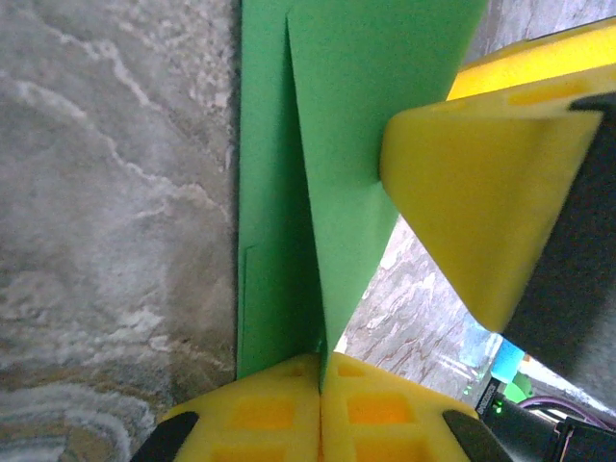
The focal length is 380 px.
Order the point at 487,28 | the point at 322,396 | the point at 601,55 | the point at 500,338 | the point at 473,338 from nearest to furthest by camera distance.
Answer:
the point at 322,396
the point at 601,55
the point at 487,28
the point at 473,338
the point at 500,338

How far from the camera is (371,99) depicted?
73 mm

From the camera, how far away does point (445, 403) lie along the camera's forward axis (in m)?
0.064

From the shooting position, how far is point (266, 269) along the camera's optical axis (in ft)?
0.233

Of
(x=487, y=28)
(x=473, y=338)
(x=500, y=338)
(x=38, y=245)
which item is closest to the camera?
(x=38, y=245)

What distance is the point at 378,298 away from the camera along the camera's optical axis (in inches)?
4.67

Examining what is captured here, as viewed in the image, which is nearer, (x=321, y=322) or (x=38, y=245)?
(x=38, y=245)

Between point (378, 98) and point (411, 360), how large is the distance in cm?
12.5

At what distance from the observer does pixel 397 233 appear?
11.6 cm

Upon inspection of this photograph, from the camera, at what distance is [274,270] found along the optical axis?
73mm

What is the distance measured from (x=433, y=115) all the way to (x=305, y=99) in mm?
22

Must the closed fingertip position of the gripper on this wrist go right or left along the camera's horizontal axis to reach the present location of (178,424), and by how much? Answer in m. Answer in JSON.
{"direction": "left", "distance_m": 0.023}

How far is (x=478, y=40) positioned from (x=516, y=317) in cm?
10.4

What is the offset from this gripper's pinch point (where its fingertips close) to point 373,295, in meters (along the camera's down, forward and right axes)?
(-0.016, 0.022, 0.017)

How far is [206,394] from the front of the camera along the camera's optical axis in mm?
70

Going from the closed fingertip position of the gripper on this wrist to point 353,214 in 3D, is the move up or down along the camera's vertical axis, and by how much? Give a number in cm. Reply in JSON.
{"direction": "up", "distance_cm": 3.9}

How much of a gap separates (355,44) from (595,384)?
0.065 meters

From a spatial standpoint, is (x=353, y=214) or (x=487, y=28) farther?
(x=487, y=28)

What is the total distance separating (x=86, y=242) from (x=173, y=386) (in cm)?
3.1

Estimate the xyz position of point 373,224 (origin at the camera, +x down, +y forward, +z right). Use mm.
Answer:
(-2, 87, 14)

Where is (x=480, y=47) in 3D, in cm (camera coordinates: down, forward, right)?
(-6.2, 12.5, 5.6)

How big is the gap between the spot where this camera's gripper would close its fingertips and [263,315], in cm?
2.8

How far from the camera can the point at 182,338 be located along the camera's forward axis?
0.204ft

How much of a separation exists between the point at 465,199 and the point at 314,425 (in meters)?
0.042

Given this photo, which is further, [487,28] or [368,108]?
[487,28]

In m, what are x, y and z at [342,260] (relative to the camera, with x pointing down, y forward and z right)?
(0.006, 0.082, 0.006)

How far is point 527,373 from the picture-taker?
1.815 feet
